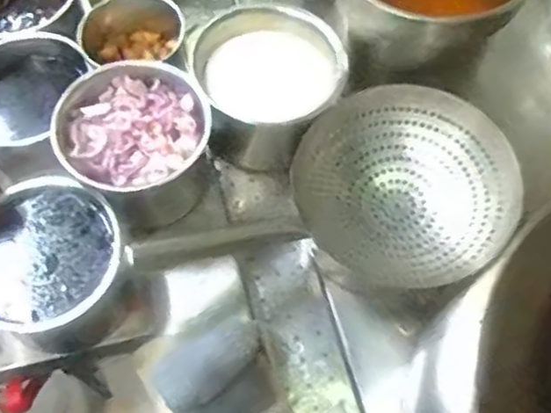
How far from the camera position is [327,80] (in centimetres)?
75.6

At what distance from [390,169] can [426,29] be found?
0.17 m

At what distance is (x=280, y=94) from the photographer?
755 mm

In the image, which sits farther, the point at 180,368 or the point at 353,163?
the point at 353,163

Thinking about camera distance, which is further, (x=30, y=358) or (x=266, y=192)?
(x=266, y=192)

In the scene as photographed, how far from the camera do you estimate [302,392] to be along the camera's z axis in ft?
2.28

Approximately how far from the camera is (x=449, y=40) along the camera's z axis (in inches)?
28.54

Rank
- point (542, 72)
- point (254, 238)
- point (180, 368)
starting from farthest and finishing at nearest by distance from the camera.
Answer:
point (542, 72)
point (254, 238)
point (180, 368)

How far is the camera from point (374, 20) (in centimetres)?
76.0

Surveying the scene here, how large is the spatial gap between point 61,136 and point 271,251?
0.876 ft

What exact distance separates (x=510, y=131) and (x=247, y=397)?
1.980 ft

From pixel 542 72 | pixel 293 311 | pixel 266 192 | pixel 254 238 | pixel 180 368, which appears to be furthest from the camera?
pixel 542 72

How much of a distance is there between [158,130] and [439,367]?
388 mm

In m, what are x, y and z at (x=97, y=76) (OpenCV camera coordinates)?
(-0.193, -0.142, 0.709)

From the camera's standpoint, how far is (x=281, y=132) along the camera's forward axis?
81.0 cm

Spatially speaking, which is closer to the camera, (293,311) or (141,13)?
(293,311)

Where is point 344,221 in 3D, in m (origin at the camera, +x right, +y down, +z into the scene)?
(0.081, 0.018, 0.772)

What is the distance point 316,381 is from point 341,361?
3.7 cm

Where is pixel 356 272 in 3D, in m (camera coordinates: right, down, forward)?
(0.092, 0.075, 0.750)

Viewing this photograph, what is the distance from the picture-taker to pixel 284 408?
2.089ft

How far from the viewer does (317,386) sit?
700 mm

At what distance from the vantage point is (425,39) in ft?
2.38

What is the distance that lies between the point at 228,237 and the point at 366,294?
0.20 metres
